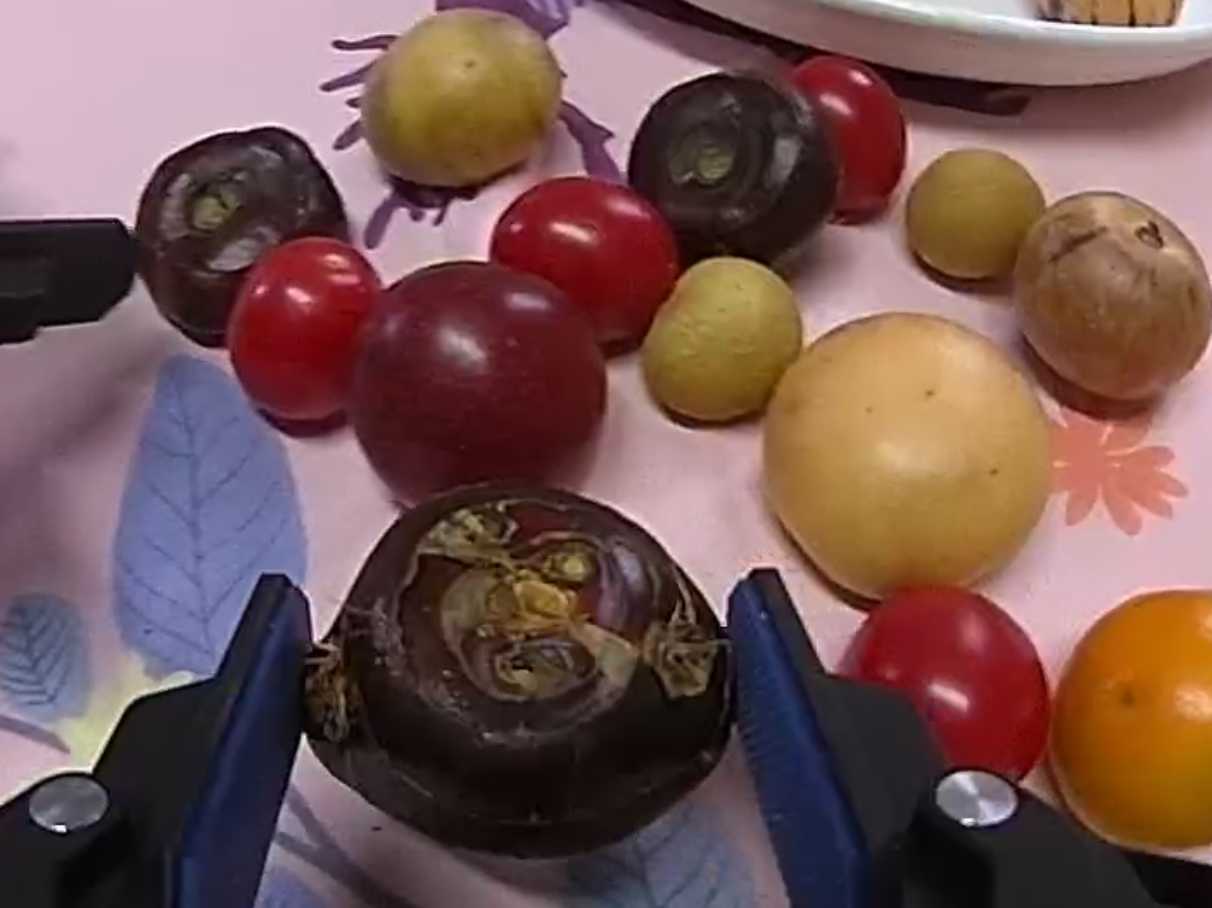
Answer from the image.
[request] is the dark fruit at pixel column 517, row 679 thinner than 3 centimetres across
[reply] no
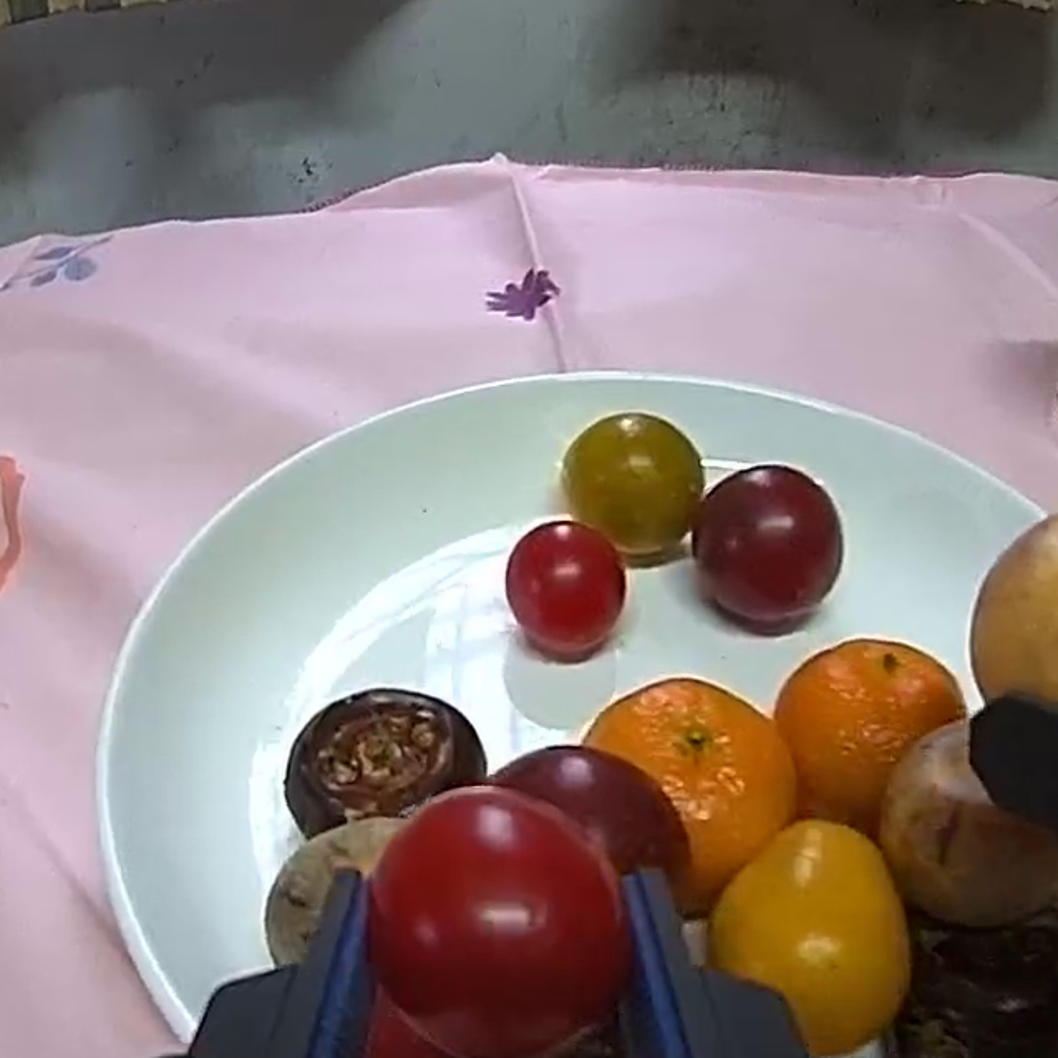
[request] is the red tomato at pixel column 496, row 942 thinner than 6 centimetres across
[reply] yes
